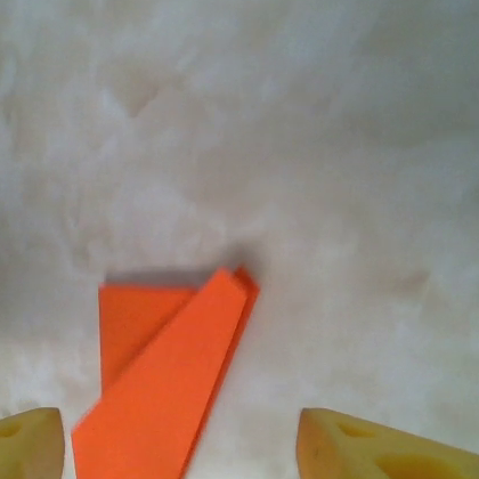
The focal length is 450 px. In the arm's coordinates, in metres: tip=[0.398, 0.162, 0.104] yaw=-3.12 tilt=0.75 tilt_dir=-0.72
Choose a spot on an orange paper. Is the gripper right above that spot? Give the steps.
Orange paper: pixel (169, 339)
Going straight down, the gripper lands at: (316, 359)
Offset right in the image ≈ -0.056 m
Offset up in the image ≈ 0.005 m
Image right, in the arm's axes = (cos(yaw), sin(yaw)) = (cos(-3.12), sin(-3.12)) = (-1.000, -0.022)
Image up, in the arm's axes = (-sin(yaw), cos(yaw)) = (0.022, -1.000)
Move = offset right × image right + offset up × image up = -0.056 × (-1.000, -0.022) + 0.005 × (0.022, -1.000) = (0.056, -0.004) m
Target = tip + move = (0.398, 0.162) + (0.056, -0.004) = (0.454, 0.158) m
Length of the move = √(0.056² + (-0.004)²) = 0.056 m
Lined up (within 0.02 m)? 0.056 ≥ 0.02, so no
